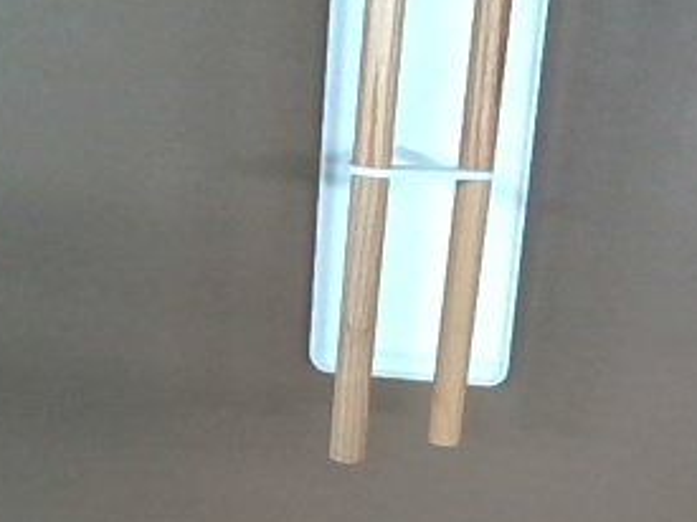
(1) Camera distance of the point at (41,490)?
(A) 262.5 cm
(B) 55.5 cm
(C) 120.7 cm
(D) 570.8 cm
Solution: B
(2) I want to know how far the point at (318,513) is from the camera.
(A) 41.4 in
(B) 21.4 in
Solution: B
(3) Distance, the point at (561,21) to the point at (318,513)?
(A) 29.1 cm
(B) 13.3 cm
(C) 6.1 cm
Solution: A
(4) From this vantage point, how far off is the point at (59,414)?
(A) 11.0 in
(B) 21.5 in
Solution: B
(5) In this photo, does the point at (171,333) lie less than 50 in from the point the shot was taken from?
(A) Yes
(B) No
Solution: A
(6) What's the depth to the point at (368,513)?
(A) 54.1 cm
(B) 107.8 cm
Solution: A
